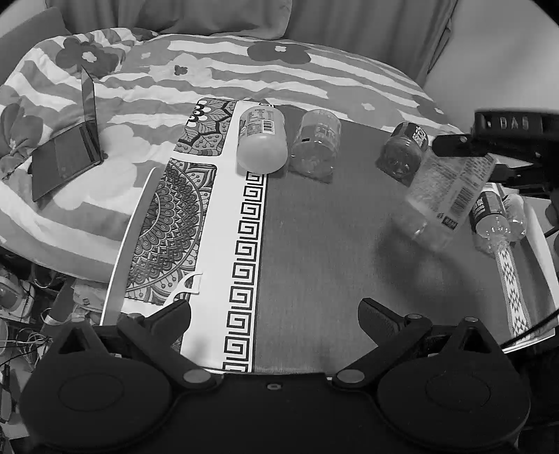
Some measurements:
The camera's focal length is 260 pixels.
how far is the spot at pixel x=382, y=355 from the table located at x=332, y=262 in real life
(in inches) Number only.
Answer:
8.1
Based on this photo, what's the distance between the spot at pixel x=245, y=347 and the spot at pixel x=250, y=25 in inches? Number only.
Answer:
54.2
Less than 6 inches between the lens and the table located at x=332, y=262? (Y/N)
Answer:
N.
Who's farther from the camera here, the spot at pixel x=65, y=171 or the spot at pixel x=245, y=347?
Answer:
spot at pixel x=65, y=171
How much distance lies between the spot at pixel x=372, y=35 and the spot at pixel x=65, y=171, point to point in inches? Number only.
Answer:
59.9
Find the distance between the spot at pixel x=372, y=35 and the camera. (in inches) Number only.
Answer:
39.8
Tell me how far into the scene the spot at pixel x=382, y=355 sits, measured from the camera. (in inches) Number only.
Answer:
2.7
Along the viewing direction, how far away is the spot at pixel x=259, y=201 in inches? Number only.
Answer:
11.7
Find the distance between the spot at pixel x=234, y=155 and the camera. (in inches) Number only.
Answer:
12.8
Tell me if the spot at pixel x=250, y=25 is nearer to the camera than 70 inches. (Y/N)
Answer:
Y.
